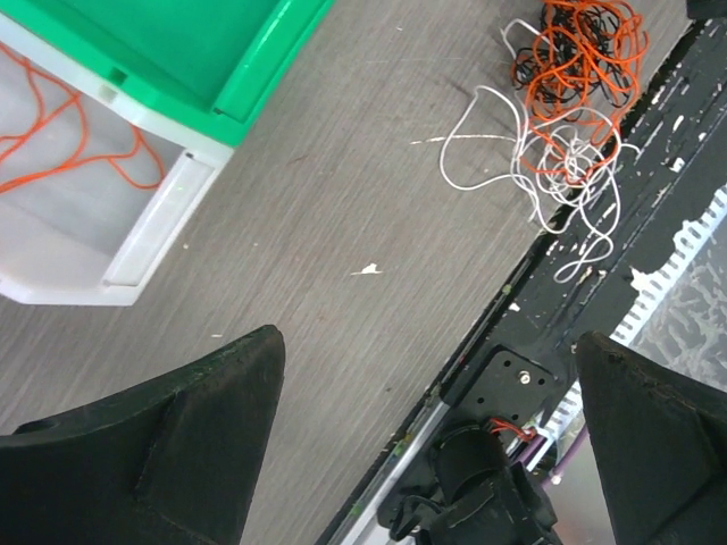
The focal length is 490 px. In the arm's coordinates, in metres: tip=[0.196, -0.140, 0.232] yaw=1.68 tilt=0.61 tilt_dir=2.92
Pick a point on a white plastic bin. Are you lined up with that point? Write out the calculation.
White plastic bin: pixel (69, 239)
Spot straight below the gripper: (363, 211)
Error right in the picture ≈ -0.186 m
Error up in the picture ≈ -0.009 m
Picture right, in the arm's axes = (cos(yaw), sin(yaw)) = (cos(1.68), sin(1.68)) = (-0.109, 0.994)
Picture up, in the arm's axes = (-sin(yaw), cos(yaw)) = (-0.994, -0.109)
Move = error right × picture right + error up × picture up = -0.186 × (-0.109, 0.994) + (-0.009) × (-0.994, -0.109) = (0.029, -0.184) m
Goal = tip + move = (0.196, -0.140) + (0.029, -0.184) = (0.225, -0.324) m
Distance to move = √(0.029² + (-0.184)²) = 0.186 m
Lined up (within 0.02 m)? 0.186 ≥ 0.02, so no
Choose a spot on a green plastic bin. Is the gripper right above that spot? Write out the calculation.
Green plastic bin: pixel (197, 56)
Spot straight below the gripper: (363, 211)
Error right in the picture ≈ -0.098 m
Error up in the picture ≈ 0.099 m
Picture right, in the arm's axes = (cos(yaw), sin(yaw)) = (cos(1.68), sin(1.68)) = (-0.109, 0.994)
Picture up, in the arm's axes = (-sin(yaw), cos(yaw)) = (-0.994, -0.109)
Move = error right × picture right + error up × picture up = -0.098 × (-0.109, 0.994) + 0.099 × (-0.994, -0.109) = (-0.088, -0.108) m
Goal = tip + move = (0.196, -0.140) + (-0.088, -0.108) = (0.108, -0.248) m
Distance to move = √((-0.088)² + (-0.108)²) = 0.139 m
Lined up (within 0.02 m)? 0.139 ≥ 0.02, so no
